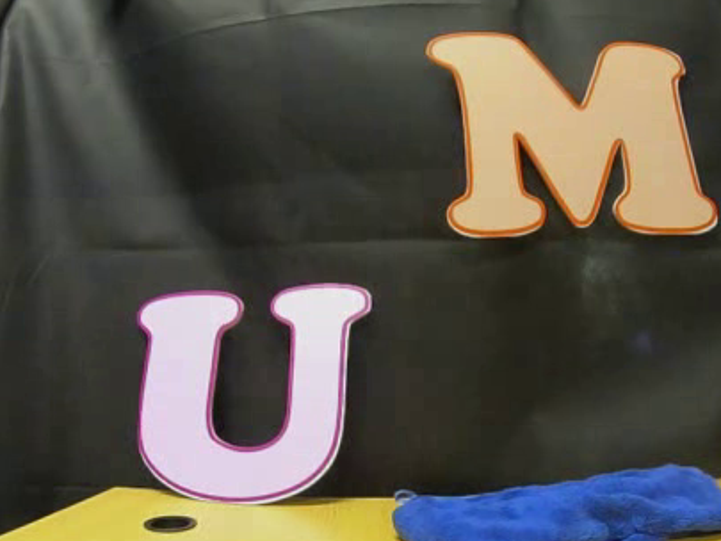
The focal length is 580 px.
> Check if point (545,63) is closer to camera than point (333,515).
No.
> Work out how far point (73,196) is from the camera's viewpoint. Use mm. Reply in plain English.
Close to 804 millimeters.
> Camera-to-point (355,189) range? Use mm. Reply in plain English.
795 millimeters, roughly.
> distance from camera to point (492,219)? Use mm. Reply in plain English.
About 747 millimeters from the camera.
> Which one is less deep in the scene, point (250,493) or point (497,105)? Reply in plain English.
Point (250,493) is nearer the lens.
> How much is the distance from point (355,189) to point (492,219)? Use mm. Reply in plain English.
Somewhere around 195 millimeters.
